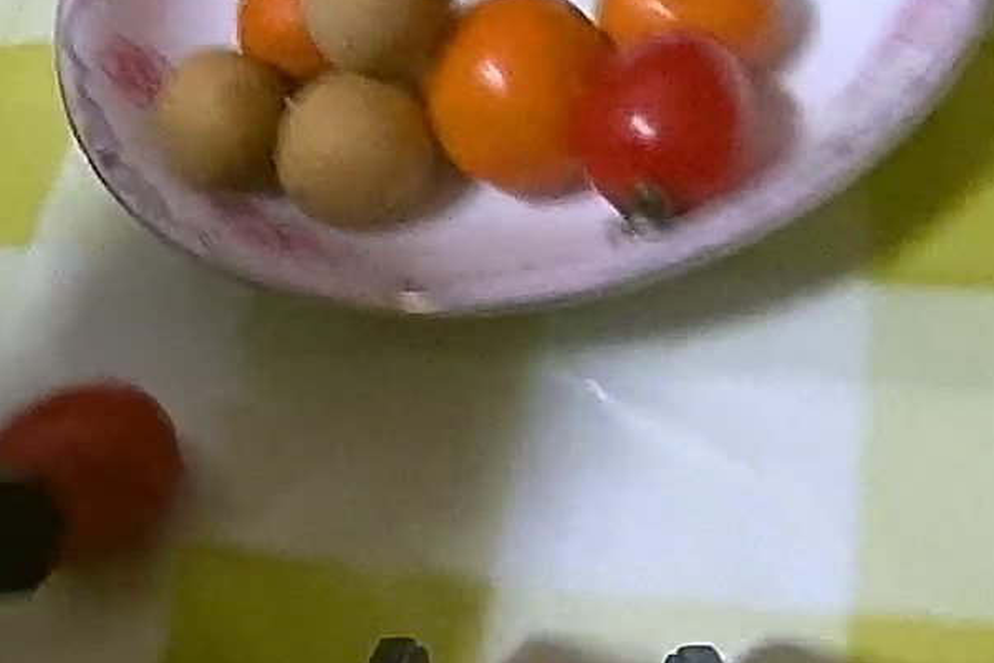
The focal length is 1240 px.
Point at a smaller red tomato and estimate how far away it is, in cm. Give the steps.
Location: (661, 130)
Endpoints: (584, 167), (749, 84)
Size in the image = sqrt((749 - 584)**2 + (167 - 84)**2) = 185 px
Actual size ~ 2.8 cm
Depth = focal length * actual size / size in the image = 1240 * 2.8 / 185 = 18.8 cm
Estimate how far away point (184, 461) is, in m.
0.217
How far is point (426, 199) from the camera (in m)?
0.218
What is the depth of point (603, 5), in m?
0.212
